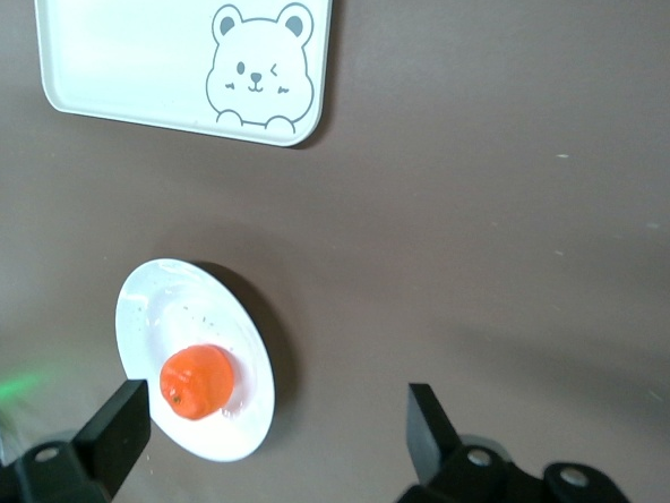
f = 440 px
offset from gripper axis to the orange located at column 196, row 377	9.8 cm left, 11.1 cm down
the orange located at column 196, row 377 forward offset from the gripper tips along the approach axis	25.0 cm
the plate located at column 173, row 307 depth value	48.9 cm
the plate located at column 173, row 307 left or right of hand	Left
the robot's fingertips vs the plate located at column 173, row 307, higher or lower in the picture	Lower
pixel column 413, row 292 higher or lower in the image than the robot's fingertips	Higher
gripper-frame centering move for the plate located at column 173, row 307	13.9 cm left, 6.1 cm down
